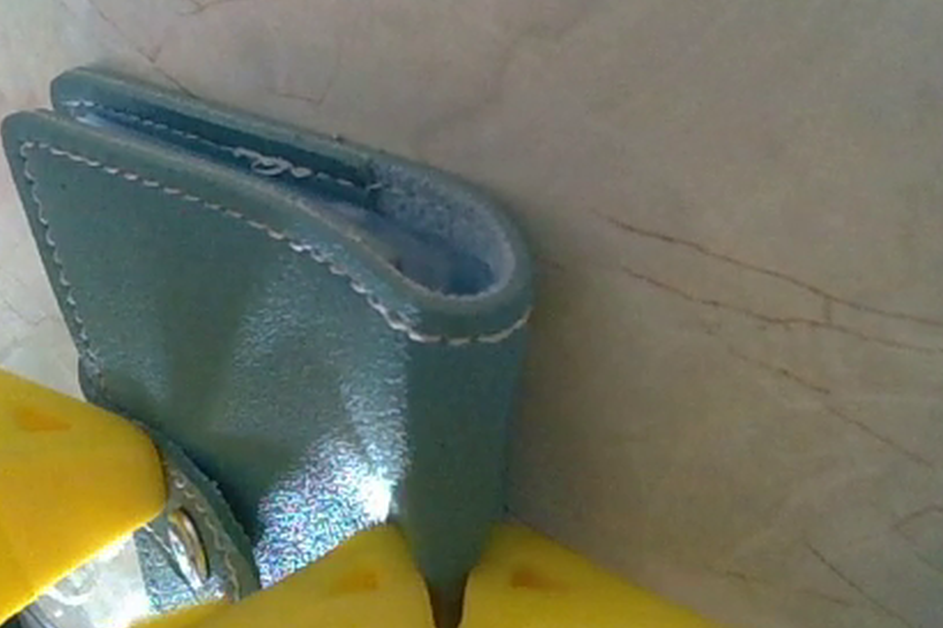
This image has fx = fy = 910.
the teal wallet target offset from the gripper tips: Left by 0.014 m / up by 0.031 m / forward by 0.003 m
